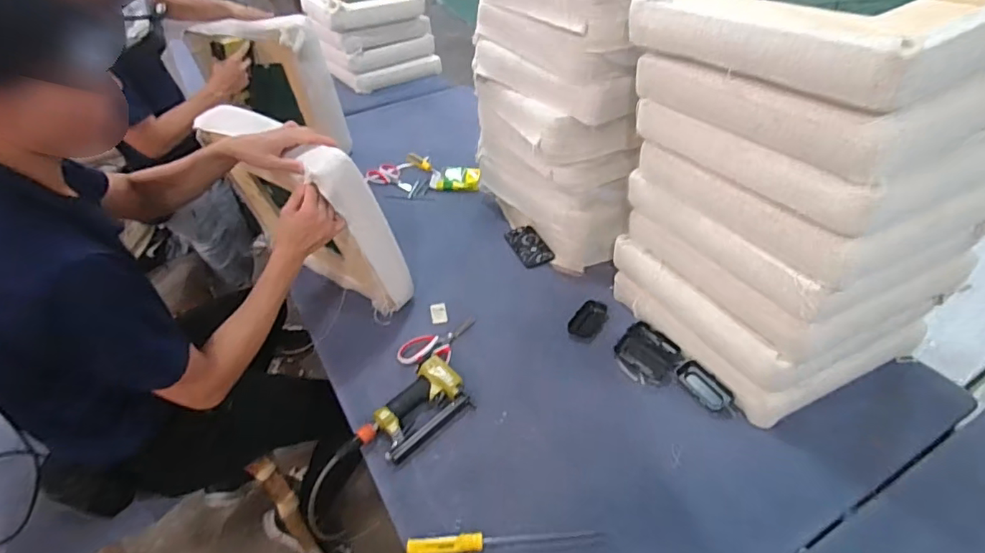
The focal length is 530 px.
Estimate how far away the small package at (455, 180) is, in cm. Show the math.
Edge pixels: (430, 179), (480, 179)
Real size ≈ 15.7 cm
Apparent size = 480 - 430 = 50 px
Depth = focal length · real size / apparent size = 530 · 15.7 / 50 = 166.4 cm
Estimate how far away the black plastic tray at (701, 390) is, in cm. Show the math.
Edge pixels: (680, 365), (730, 411)
Real size ≈ 12.9 cm
Apparent size = √((730 - 680)² + (411 - 365)²) = 68 px
Depth = focal length · real size / apparent size = 530 · 12.9 / 68 = 100.5 cm
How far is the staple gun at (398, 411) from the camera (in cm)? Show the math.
Edge pixels: (361, 444), (444, 360)
Real size ≈ 22.3 cm
Apparent size = √((444 - 361)² + (444 - 360)²) = 118 px
Depth = focal length · real size / apparent size = 530 · 22.3 / 118 = 100.2 cm
